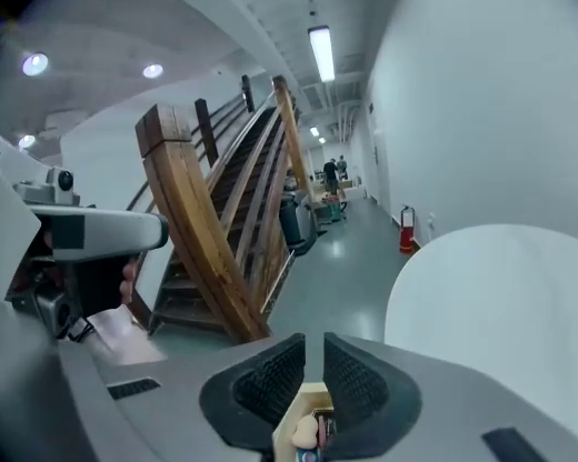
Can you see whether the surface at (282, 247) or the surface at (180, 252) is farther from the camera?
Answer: Of the surface at (282, 247) and the surface at (180, 252), the more remote from the camera is the surface at (282, 247).
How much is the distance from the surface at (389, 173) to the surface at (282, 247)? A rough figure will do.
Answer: Taking depth into account, the surface at (389, 173) and the surface at (282, 247) are 6ft apart.
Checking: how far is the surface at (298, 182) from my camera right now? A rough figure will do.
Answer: From the viewpoint of this photo, the surface at (298, 182) is 8ft away.
